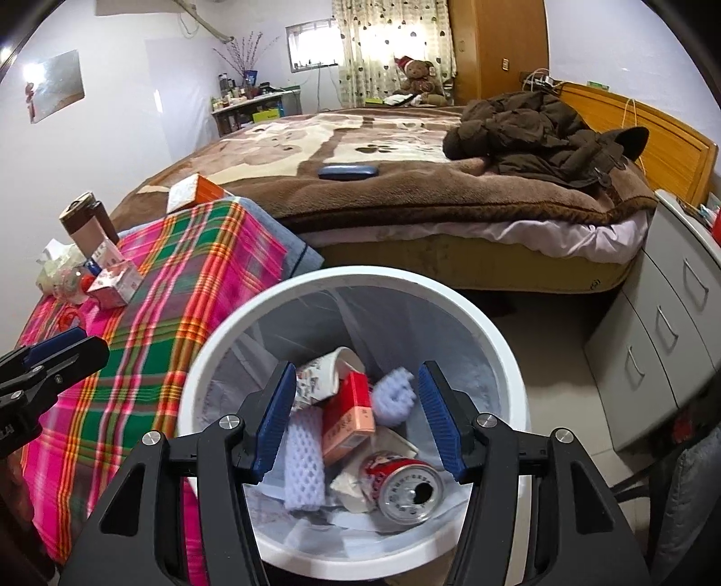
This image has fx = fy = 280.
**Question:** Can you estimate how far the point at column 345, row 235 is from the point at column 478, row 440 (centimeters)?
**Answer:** Somewhere around 49.4 cm.

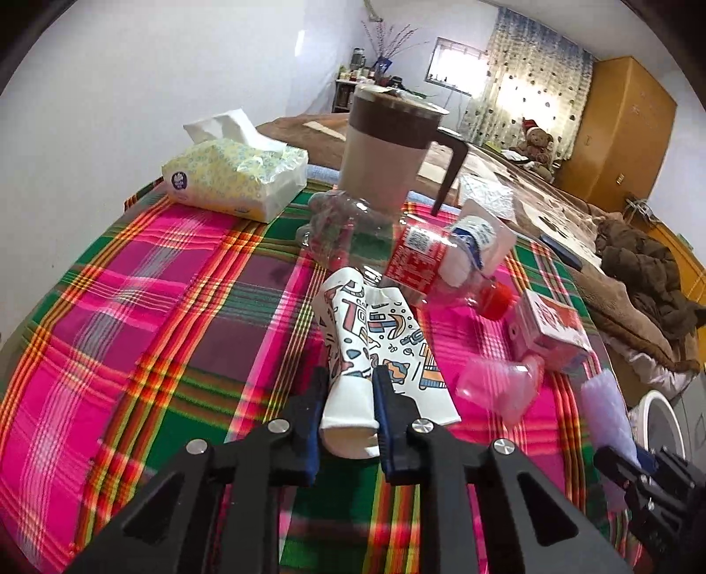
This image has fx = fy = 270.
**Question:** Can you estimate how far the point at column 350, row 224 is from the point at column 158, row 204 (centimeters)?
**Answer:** Somewhere around 23.1 cm.

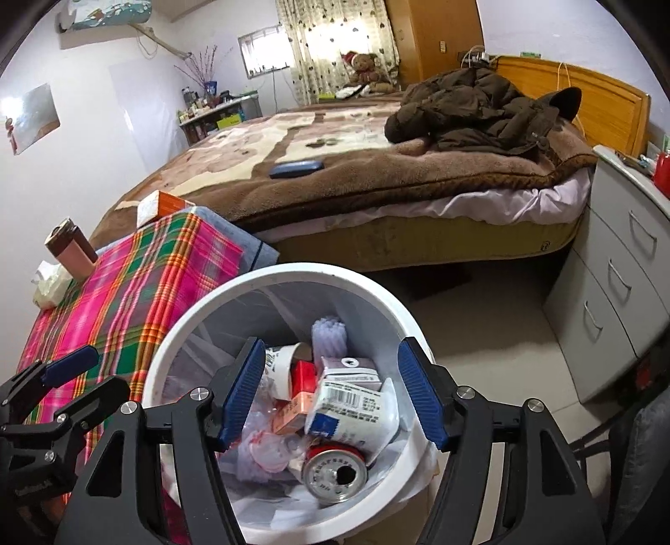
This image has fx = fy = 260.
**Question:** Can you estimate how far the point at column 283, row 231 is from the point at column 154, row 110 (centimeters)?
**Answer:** Somewhere around 217.6 cm.

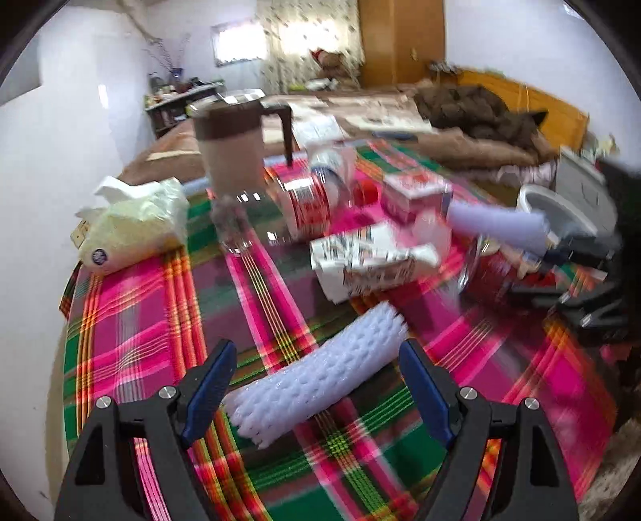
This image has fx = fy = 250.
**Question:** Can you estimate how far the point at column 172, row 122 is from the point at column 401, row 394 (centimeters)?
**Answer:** Somewhere around 249.7 cm.

